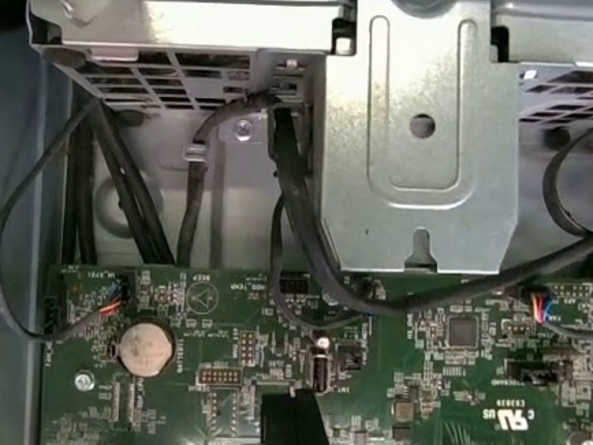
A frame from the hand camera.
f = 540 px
The camera's distance to the spot at pixel (163, 239) is greater than its distance to the spot at pixel (364, 101) by 9 centimetres.
Looking at the spot at pixel (276, 346) and the spot at pixel (343, 123), what sits nearer the lens is the spot at pixel (343, 123).
The estimated distance from the spot at pixel (364, 101) to the spot at pixel (163, 239) is 12 centimetres.
In this photo, of the spot at pixel (544, 180) and the spot at pixel (446, 208), the more distant one is the spot at pixel (544, 180).
The spot at pixel (205, 134) sits 22 centimetres from the camera.
